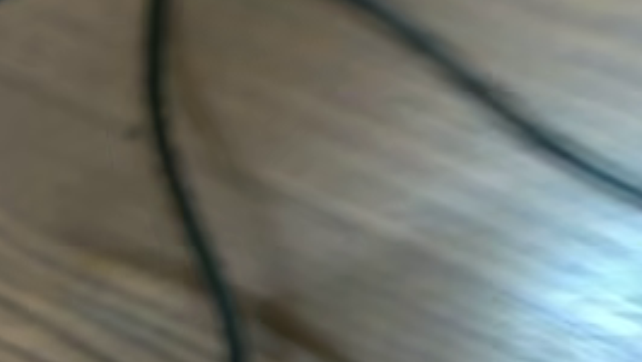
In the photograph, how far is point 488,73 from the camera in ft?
0.64

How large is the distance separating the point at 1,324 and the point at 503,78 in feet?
0.47

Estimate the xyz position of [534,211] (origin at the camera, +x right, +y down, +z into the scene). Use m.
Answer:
(0.053, 0.008, 0.193)

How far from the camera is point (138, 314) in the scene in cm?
20.2

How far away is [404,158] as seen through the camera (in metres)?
0.20

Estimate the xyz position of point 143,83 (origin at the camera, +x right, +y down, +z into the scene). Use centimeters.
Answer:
(-4.5, -2.5, 20.4)

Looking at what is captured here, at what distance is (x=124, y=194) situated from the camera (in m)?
0.20

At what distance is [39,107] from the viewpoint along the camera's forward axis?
0.21 m

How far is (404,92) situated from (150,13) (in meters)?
0.07

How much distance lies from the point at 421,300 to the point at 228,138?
6.4cm

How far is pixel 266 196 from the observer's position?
7.88 inches

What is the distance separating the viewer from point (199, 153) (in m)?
0.20

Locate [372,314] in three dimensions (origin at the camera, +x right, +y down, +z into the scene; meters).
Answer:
(0.013, 0.034, 0.196)

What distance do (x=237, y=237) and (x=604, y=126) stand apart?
0.10 metres

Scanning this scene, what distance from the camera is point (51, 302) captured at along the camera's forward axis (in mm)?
204

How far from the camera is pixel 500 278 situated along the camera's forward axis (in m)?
0.19

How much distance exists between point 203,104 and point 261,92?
1.5cm
